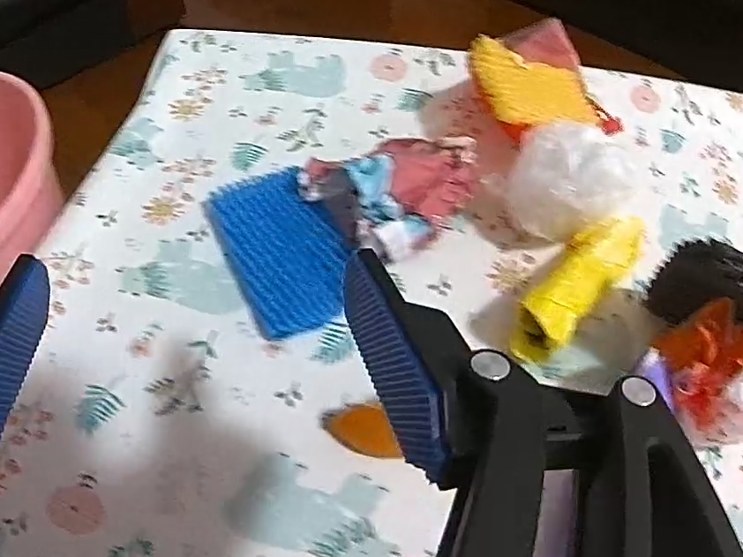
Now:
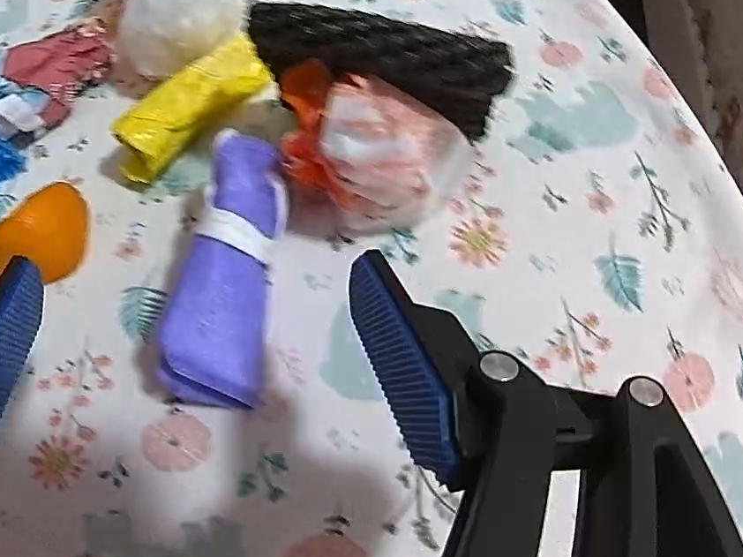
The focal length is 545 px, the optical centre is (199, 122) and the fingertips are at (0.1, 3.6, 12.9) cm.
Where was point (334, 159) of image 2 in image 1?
[729, 401]
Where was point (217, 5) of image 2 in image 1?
[627, 191]
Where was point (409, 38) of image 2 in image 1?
out of view
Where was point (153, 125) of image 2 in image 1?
[559, 310]
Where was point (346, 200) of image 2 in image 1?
[702, 423]
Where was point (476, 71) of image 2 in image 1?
out of view
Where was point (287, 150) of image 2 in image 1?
[691, 380]
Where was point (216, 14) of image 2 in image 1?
[625, 200]
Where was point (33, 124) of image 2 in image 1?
[401, 254]
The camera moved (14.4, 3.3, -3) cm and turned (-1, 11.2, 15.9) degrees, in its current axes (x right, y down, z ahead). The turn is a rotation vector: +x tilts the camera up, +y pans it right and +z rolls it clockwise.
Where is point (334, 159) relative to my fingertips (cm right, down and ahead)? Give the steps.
Match in image 1: (729, 401)
Lens distortion: too large to triangulate
Depth by eye ≈ 17.0 cm
Right of the camera = (x - centre x) × depth / focal length = (334 - 199) × 17.0 / 545 = 4.2 cm
Down from the camera = (y - centre y) × depth / focal length = (159 - 122) × 17.0 / 545 = 1.2 cm
Offset = (right, down, depth) - fingertips = (4.2, 1.2, 17.0) - (0.1, 3.6, 12.9) = (4.1, -2.4, 4.1) cm
Between the fingers? no
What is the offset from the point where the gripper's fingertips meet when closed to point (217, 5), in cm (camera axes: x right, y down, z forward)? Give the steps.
Match in image 1: (627, 191)
Lens distortion: too large to triangulate
Depth by eye ≈ 25.3 cm
Right of the camera = (x - centre x) × depth / focal length = (217 - 199) × 25.3 / 545 = 0.8 cm
Down from the camera = (y - centre y) × depth / focal length = (5 - 122) × 25.3 / 545 = -5.4 cm
Offset = (right, down, depth) - fingertips = (0.8, -5.4, 25.3) - (0.1, 3.6, 12.9) = (0.7, -9.0, 12.4) cm
Between the fingers? no
